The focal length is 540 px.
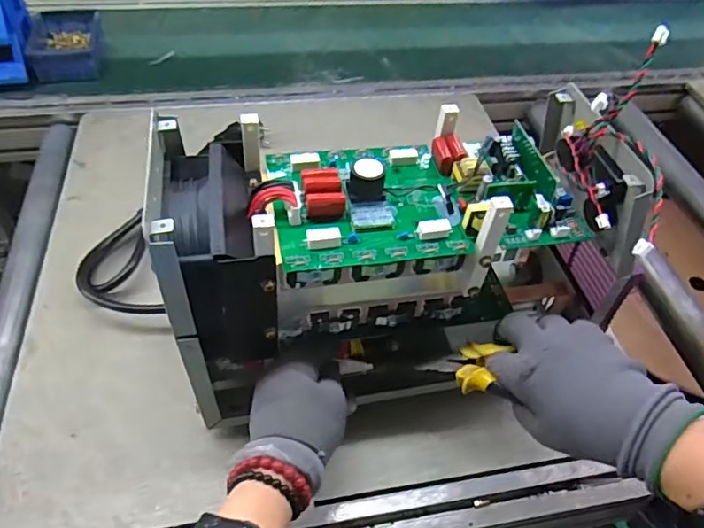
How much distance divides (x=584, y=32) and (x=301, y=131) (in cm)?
62.6

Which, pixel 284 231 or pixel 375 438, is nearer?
pixel 284 231

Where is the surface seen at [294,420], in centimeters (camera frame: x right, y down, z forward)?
(-4.1, 11.2, 39.0)

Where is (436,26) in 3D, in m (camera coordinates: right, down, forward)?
(0.159, -0.448, 1.027)

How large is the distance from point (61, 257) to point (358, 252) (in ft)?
1.314

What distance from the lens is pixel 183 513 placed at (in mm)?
440

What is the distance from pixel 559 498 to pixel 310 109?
0.617 meters

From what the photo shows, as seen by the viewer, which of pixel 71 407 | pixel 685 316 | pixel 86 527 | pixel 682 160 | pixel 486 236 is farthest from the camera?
pixel 682 160

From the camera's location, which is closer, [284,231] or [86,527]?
[284,231]

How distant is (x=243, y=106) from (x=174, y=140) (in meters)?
0.425

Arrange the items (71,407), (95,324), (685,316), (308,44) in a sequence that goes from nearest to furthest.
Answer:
(71,407), (95,324), (685,316), (308,44)

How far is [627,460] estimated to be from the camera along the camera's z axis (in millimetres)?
340

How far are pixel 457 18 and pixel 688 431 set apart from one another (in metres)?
0.927

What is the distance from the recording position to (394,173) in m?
0.434

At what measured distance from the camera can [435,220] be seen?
0.386m

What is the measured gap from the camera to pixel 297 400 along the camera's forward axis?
0.397m

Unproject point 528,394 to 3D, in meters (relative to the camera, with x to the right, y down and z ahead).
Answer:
(0.127, 0.094, 0.385)

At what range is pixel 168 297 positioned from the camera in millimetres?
342

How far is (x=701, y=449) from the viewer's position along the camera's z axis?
32.2 centimetres

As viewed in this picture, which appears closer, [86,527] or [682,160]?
[86,527]

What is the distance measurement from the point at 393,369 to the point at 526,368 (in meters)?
0.142

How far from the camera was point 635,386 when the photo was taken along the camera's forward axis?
1.177ft

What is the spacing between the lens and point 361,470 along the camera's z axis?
1.553ft
